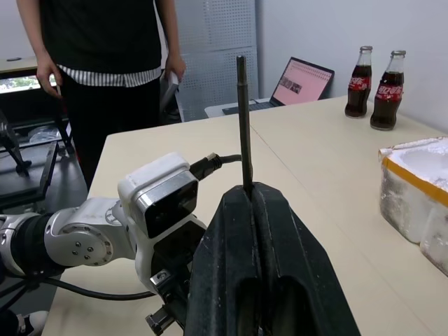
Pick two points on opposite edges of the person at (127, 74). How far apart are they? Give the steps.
True span: about 47.3 cm
Endpoints: (52, 95), (183, 59)
Apparent span = sqrt((183 - 52)^2 + (95 - 59)^2) = 136 px
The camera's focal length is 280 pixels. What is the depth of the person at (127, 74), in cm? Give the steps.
Distance from the camera = focal length * true span / apparent span = 280 * 47.3 / 136 = 97.4 cm
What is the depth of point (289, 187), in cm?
48.4
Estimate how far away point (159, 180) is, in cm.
17.1
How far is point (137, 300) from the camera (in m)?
0.320
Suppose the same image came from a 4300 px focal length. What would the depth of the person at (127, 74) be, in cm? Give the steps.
Distance from the camera = focal length * true span / apparent span = 4300 * 47.3 / 136 = 1495.5 cm
